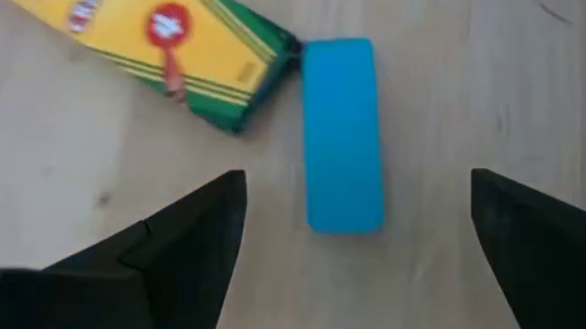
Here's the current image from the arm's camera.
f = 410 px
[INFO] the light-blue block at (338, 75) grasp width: 2.1 centimetres
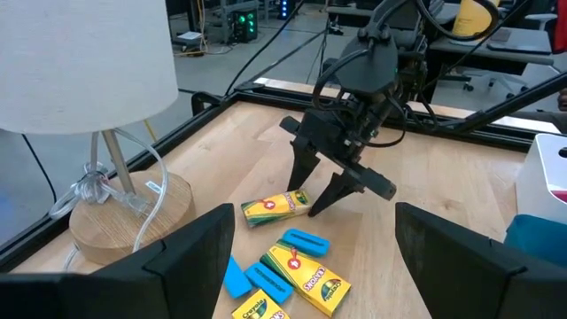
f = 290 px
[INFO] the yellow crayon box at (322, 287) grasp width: 3.6 centimetres
